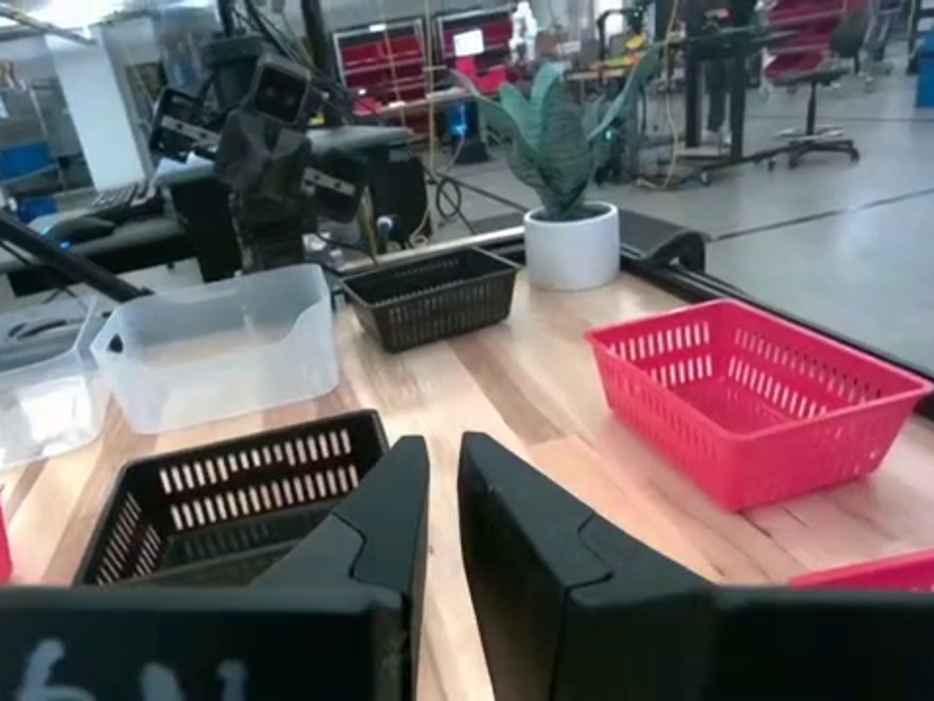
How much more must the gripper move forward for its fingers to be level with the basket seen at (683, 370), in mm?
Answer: 322 millimetres from the fingertips.
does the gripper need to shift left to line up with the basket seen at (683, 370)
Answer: Nope.
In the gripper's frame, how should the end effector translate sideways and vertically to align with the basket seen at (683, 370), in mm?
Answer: It's 206 millimetres to the right and 112 millimetres down.
